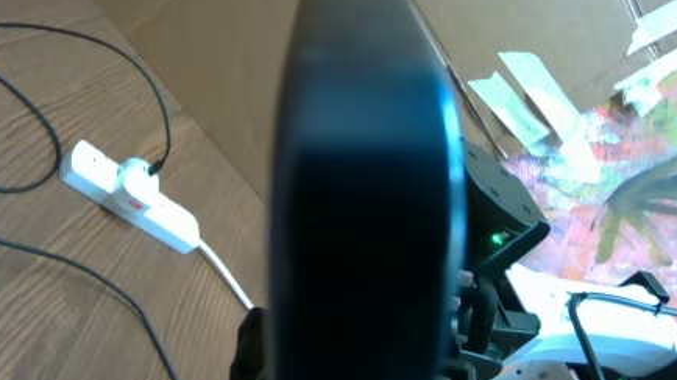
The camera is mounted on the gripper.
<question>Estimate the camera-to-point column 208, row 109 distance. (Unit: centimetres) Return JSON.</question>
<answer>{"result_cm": 94.9}</answer>
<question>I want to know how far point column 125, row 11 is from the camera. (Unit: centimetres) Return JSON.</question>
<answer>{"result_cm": 87.8}</answer>
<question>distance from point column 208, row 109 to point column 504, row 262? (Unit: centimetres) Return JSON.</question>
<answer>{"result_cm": 76.8}</answer>
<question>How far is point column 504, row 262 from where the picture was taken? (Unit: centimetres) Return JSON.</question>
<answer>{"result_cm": 28.7}</answer>
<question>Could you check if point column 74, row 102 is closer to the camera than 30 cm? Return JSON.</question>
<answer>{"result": false}</answer>
